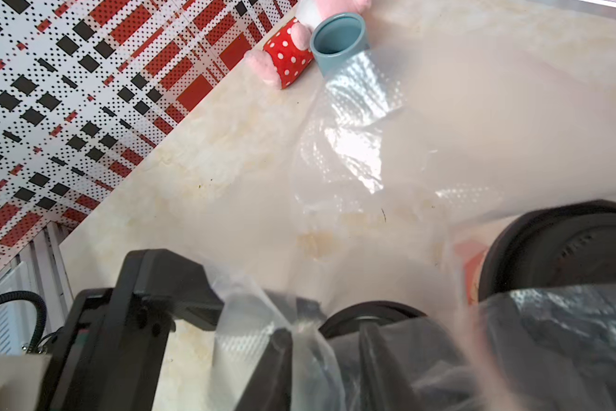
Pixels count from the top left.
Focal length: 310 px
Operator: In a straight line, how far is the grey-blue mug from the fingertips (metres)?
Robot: Around 0.41 m to the grey-blue mug.
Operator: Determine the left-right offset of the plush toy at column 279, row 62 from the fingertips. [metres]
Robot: Roughly 0.06 m left for the plush toy.
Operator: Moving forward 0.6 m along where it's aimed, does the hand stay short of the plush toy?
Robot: No.
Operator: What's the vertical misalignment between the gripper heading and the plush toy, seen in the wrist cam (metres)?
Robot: Target offset 0.02 m up.
